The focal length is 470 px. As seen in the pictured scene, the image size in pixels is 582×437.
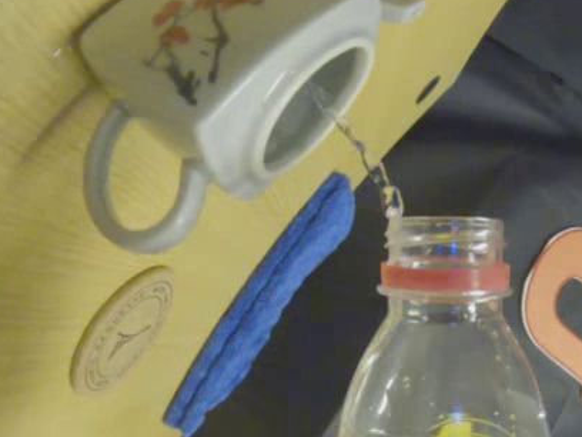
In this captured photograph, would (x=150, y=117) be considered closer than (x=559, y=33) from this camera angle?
Yes

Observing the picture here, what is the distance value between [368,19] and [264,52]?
0.037 m

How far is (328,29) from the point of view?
0.097m

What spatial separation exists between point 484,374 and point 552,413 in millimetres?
795

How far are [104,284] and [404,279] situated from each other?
0.184m

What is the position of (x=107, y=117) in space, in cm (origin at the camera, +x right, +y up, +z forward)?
(-4.9, 3.1, 11.0)

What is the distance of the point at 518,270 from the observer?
77.2 cm

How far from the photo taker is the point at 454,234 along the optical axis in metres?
0.104

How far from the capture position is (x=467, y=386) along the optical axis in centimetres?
9.3

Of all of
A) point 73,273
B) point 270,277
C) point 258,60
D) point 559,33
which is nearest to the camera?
point 258,60

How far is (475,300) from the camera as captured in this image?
0.328 ft

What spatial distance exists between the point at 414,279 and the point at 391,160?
762 mm

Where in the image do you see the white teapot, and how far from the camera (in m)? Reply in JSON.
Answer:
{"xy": [221, 69], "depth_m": 0.089}

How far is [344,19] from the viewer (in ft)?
0.325

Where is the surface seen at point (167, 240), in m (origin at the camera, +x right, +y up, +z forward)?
(-0.030, -0.005, 0.109)

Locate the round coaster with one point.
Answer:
(120,330)

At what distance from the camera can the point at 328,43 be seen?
0.331 ft

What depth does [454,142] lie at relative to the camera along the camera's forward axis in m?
0.871

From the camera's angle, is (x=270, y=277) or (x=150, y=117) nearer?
(x=150, y=117)
